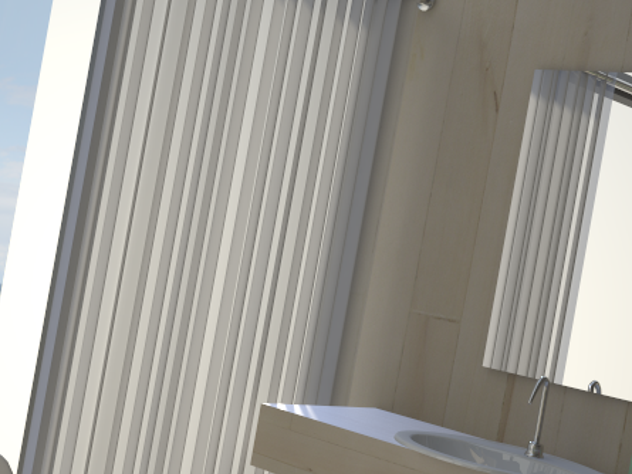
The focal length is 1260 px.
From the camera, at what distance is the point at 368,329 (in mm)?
4002

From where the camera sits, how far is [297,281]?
367cm

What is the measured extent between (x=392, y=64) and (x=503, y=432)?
116 centimetres

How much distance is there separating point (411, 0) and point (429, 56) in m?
0.18

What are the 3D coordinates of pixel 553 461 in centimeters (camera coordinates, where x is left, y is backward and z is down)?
(-61, -340, 59)

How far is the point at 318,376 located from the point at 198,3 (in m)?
1.20

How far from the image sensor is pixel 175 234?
3.28m

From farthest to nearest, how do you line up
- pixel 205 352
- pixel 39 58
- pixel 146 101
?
pixel 39 58, pixel 205 352, pixel 146 101

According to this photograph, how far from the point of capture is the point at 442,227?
12.7 feet

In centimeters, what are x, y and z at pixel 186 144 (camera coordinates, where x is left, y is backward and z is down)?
(34, -328, -24)

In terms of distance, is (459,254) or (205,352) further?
(459,254)

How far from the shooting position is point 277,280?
3.63 metres

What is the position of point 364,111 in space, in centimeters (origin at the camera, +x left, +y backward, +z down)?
(-14, -382, -38)

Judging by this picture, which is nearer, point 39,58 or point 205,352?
point 205,352

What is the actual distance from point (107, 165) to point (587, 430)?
4.86 ft

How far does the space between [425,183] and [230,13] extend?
90cm

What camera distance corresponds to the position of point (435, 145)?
12.9ft

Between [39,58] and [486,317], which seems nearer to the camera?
[486,317]

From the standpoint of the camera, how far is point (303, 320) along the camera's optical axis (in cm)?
373

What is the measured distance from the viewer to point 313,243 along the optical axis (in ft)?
12.2

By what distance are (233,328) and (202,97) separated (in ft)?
2.16

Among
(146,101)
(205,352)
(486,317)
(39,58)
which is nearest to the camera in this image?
(146,101)

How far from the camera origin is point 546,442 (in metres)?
3.58
